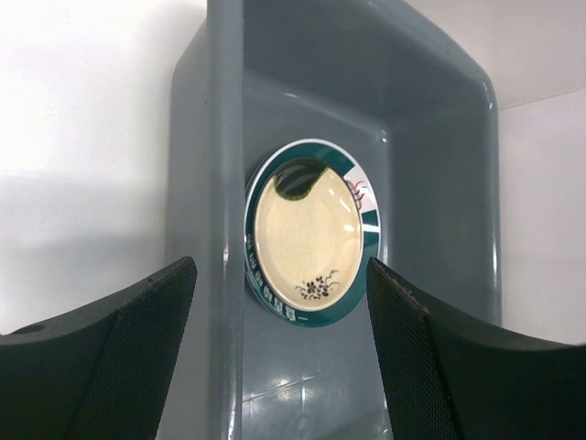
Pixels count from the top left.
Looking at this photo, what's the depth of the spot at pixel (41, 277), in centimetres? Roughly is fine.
About 25 centimetres from the camera.

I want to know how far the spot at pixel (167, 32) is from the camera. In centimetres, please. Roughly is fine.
It's 32 centimetres away.

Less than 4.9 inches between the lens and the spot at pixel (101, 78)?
no

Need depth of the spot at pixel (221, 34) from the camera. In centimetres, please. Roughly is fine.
I'd estimate 19 centimetres.

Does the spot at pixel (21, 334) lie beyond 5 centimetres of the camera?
yes

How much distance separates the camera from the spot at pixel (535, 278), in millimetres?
728 millimetres from the camera.

